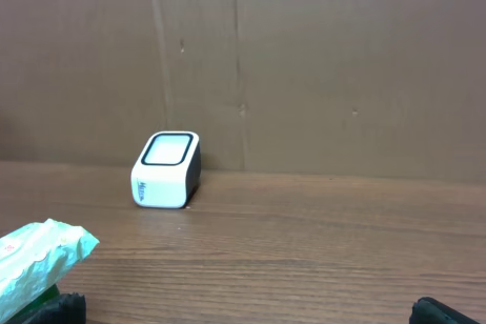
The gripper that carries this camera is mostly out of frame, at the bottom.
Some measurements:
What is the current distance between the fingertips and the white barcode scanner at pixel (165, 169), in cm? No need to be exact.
44 cm in a straight line.

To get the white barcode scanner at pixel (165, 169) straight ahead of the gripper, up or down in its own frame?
The gripper should go down.

